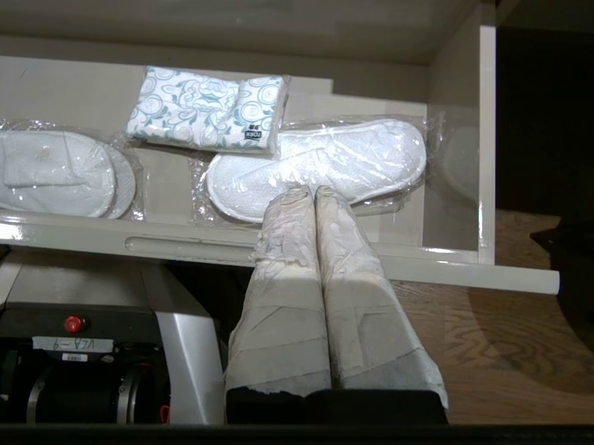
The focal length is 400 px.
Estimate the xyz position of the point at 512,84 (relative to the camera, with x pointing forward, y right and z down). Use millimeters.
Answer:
(1006, 531, -341)

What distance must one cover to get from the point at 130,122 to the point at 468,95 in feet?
1.294

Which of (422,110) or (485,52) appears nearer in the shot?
(485,52)

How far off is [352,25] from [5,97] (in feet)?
1.557

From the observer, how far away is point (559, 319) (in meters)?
0.917

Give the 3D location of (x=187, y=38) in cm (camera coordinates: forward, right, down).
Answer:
(53.0, -14.8, -24.8)

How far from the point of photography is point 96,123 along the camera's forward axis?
527 mm

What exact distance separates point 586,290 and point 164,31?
1016 millimetres

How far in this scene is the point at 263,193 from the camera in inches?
19.12

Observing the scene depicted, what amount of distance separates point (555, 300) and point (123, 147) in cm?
95.4

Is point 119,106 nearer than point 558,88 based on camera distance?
Yes

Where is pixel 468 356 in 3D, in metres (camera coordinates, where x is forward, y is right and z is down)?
(0.890, 0.376, 0.295)

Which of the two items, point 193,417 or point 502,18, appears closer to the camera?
point 502,18

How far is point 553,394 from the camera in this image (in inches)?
34.75

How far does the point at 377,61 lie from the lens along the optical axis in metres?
0.558

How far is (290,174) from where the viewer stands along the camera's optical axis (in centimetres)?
48.9

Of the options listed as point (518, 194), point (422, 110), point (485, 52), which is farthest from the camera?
point (518, 194)

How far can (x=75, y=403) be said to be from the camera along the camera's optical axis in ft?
1.977

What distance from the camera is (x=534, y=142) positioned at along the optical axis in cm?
98.2

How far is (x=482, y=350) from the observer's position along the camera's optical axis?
2.931ft

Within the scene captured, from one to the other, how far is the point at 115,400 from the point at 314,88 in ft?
1.818

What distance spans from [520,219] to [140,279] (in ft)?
2.757

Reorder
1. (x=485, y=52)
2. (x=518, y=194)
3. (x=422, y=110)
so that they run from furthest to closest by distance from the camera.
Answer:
(x=518, y=194) > (x=422, y=110) > (x=485, y=52)
